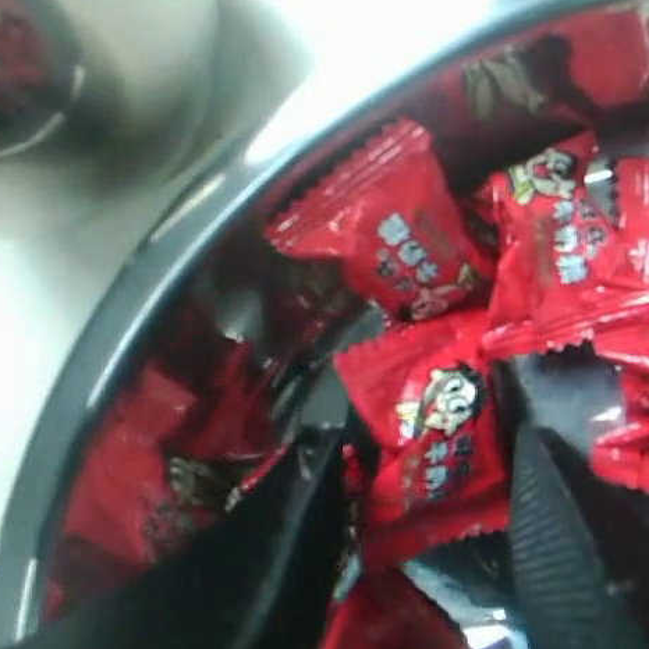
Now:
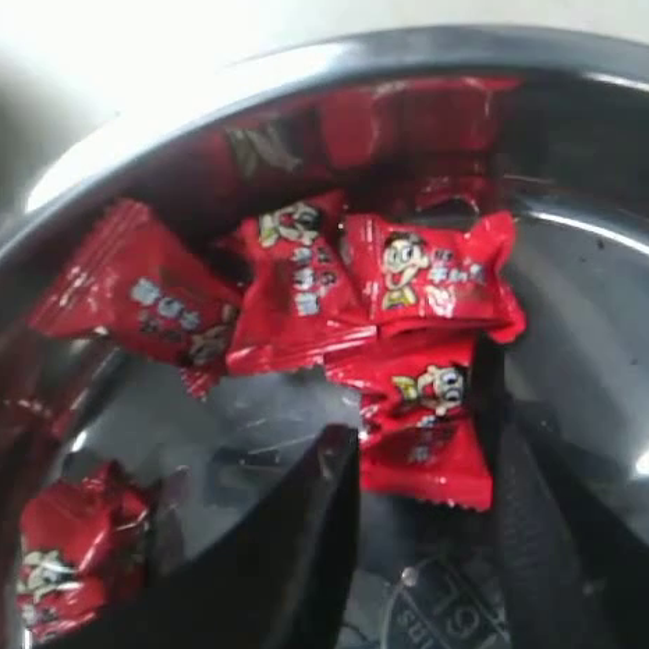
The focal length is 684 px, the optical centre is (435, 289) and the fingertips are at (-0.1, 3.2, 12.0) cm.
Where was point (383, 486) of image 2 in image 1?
out of view
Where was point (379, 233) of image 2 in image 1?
out of view
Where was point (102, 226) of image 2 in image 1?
[374, 145]
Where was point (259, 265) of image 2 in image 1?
[516, 226]
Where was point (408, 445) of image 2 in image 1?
out of view
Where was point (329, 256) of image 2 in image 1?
[593, 210]
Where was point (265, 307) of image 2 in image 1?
[522, 275]
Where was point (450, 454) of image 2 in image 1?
out of view
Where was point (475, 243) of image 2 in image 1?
out of view
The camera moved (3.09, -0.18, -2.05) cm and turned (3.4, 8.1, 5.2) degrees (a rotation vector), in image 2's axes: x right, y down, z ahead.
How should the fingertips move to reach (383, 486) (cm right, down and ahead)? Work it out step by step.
Match in image 1: out of view, so can't triangulate
Estimated depth ≈ 13.5 cm
Right of the camera = (x - centre x) × depth / focal length = (383 - 435) × 13.5 / 684 = -1.0 cm
Down from the camera = (y - centre y) × depth / focal length = (486 - 289) × 13.5 / 684 = 3.9 cm
Offset = (right, down, depth) - fingertips = (-1.0, 3.9, 13.5) - (-0.1, 3.2, 12.0) = (-0.9, 0.7, 1.5) cm
Is that point where the fingertips would close? maybe
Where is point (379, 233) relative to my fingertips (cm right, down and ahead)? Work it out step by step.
Match in image 1: out of view, so can't triangulate
Estimated depth ≈ 13.7 cm
Right of the camera = (x - centre x) × depth / focal length = (379 - 435) × 13.7 / 684 = -1.1 cm
Down from the camera = (y - centre y) × depth / focal length = (233 - 289) × 13.7 / 684 = -1.1 cm
Offset = (right, down, depth) - fingertips = (-1.1, -1.1, 13.7) - (-0.1, 3.2, 12.0) = (-1.0, -4.3, 1.7) cm
Is that point where the fingertips would close? no
